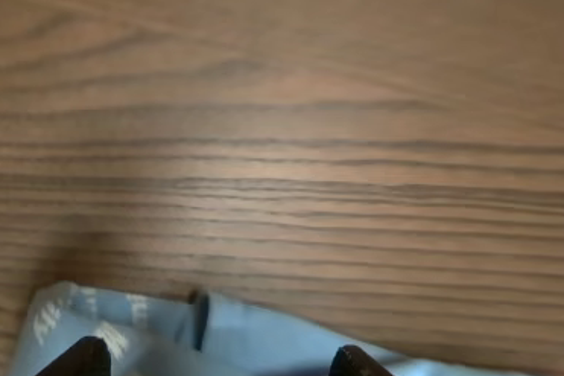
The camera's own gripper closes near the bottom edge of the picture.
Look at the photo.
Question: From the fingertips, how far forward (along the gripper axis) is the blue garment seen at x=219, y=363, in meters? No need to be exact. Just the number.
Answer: 0.08

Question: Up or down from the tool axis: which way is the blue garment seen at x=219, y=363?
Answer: down

